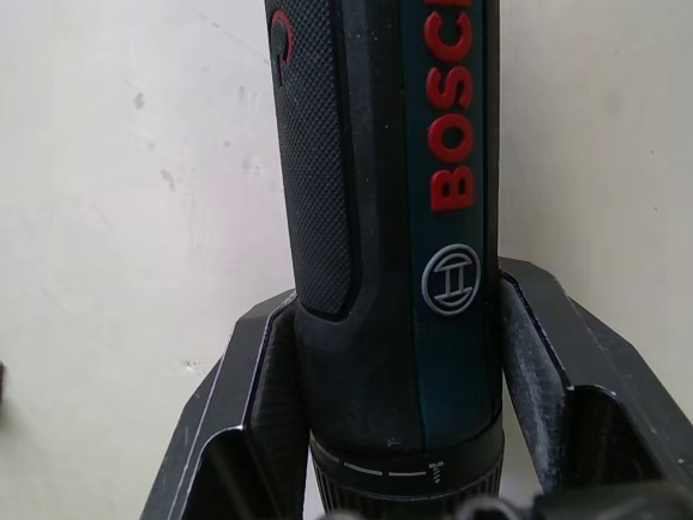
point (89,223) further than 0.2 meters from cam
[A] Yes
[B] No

[B] No

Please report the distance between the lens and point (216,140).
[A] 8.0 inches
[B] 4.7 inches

[B] 4.7 inches

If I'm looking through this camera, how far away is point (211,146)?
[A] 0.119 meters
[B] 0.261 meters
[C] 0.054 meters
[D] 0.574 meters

[A] 0.119 meters

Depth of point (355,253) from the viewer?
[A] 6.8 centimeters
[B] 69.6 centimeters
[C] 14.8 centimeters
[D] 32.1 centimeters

[A] 6.8 centimeters

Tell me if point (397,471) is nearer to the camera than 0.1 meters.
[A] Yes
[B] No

[A] Yes

